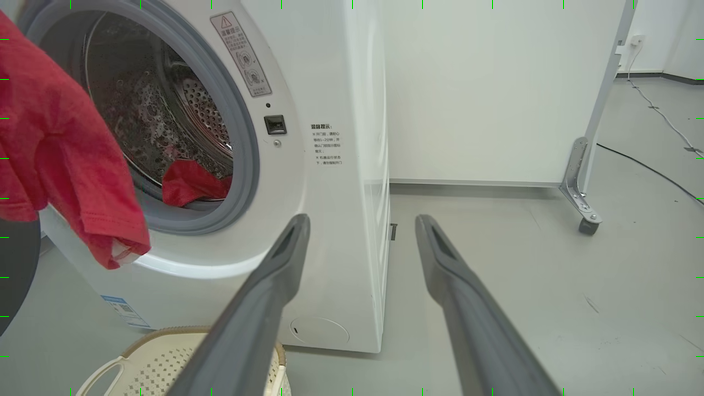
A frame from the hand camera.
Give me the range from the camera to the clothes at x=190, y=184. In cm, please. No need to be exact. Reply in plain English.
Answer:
Roughly 46 centimetres.
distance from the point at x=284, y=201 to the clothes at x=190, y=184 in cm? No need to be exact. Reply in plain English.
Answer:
Somewhere around 22 centimetres.
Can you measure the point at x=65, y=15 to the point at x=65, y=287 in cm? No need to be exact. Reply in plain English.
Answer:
Just about 84 centimetres.
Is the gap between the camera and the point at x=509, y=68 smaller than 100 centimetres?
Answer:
yep
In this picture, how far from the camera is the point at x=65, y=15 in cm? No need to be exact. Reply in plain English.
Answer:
About 26 centimetres.
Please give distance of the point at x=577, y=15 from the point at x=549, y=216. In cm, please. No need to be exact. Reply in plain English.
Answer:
Roughly 54 centimetres.
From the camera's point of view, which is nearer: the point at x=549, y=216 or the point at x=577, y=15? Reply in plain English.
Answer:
Pretty sure it's the point at x=577, y=15.
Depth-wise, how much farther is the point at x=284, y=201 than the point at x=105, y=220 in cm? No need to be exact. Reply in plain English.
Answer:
The point at x=284, y=201 sits 11 centimetres further back.
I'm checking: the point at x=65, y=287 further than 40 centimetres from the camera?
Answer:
yep
